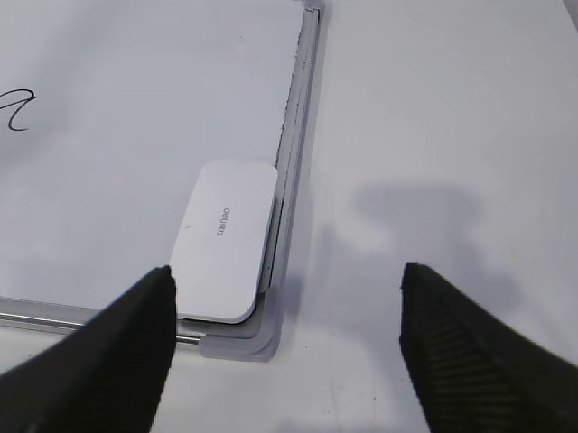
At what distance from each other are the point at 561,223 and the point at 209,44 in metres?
0.384

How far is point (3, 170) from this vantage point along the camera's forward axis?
1.252 feet

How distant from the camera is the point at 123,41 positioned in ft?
1.605

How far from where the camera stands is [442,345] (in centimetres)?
9.3

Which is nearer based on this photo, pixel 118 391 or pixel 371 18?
pixel 118 391

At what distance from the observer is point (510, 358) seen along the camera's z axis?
75 mm

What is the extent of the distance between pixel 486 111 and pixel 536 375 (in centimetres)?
41.8

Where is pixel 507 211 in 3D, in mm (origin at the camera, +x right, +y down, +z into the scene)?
(179, 10, 371)

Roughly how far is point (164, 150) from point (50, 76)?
0.544 feet

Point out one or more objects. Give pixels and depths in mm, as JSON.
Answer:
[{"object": "blackboard", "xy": [136, 108], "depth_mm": 428}, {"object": "eraser", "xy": [227, 238], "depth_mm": 305}]

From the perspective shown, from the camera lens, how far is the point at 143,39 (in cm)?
49.3

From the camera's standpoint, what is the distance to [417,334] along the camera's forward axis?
0.350ft

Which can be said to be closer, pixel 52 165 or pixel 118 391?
pixel 118 391

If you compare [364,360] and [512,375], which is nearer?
[512,375]

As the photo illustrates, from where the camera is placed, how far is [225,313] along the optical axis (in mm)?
279

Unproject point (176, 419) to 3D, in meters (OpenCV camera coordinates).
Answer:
(-0.071, 0.137, 0.277)

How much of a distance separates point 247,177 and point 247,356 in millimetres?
131

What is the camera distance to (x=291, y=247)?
0.351 metres
